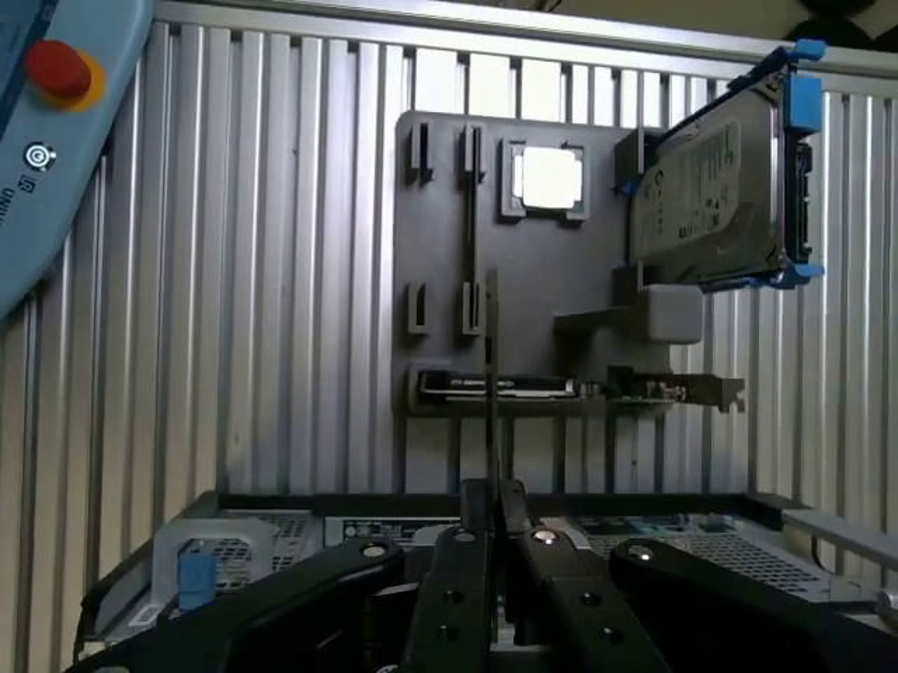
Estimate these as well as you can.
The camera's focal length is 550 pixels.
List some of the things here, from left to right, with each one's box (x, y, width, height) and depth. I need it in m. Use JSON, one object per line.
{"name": "open computer chassis", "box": [70, 480, 828, 193], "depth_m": 0.093}
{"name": "hard drive", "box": [629, 70, 182, 215], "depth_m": 0.304}

